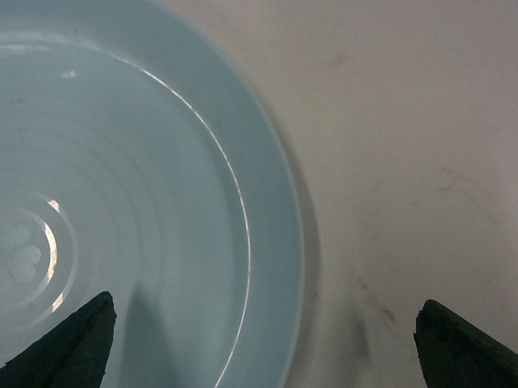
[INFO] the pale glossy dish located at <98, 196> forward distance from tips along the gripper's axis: 31 millimeters
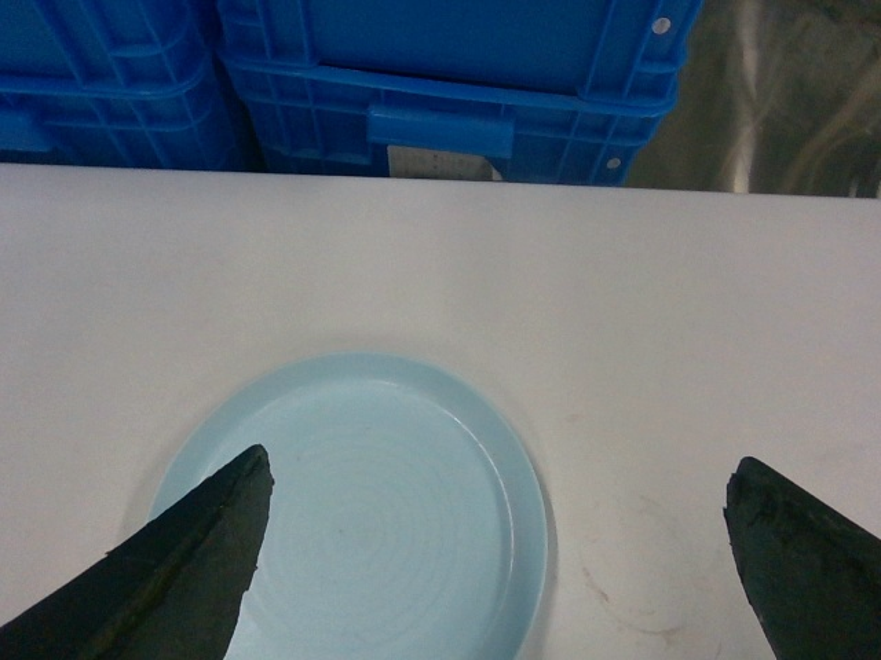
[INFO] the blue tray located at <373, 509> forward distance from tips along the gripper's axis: 116 millimeters
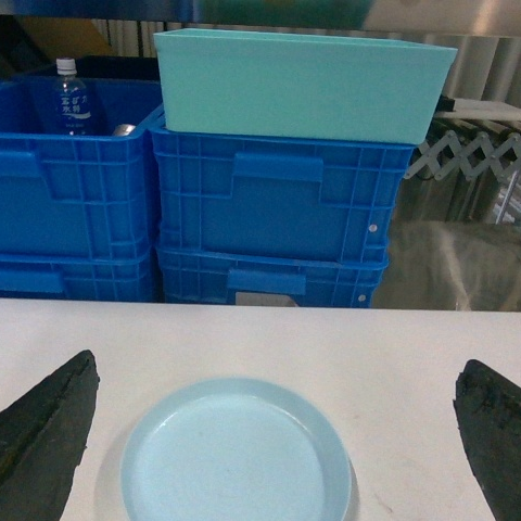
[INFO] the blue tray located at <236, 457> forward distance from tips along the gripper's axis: 164 millimeters
